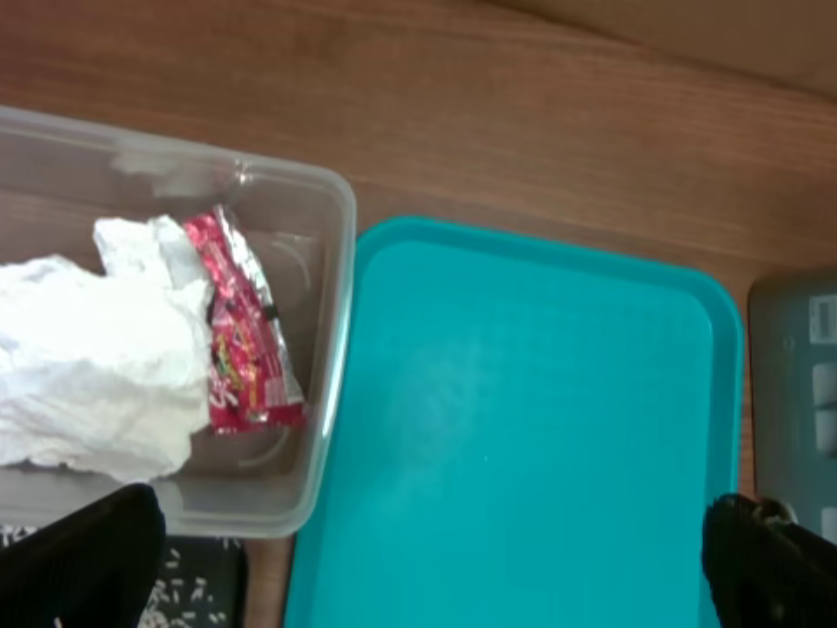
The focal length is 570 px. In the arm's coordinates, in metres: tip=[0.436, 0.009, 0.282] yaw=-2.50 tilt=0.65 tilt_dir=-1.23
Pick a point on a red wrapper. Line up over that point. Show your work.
Red wrapper: pixel (253, 386)
Going straight down, the gripper lands at: (337, 434)
Gap right in the image ≈ -0.053 m
Gap up in the image ≈ 0.029 m
Image right, in the arm's axes = (cos(yaw), sin(yaw)) = (cos(-2.50), sin(-2.50)) = (-0.801, -0.598)
Image up, in the arm's axes = (-sin(yaw), cos(yaw)) = (0.598, -0.801)
Move = gap right × image right + gap up × image up = -0.053 × (-0.801, -0.598) + 0.029 × (0.598, -0.801) = (0.060, 0.008) m
New position = tip + move = (0.436, 0.009) + (0.060, 0.008) = (0.496, 0.017) m
Length of the move = √(0.060² + 0.008²) = 0.061 m
Lined up to begin with (within 0.02 m)? 0.061 ≥ 0.02, so no
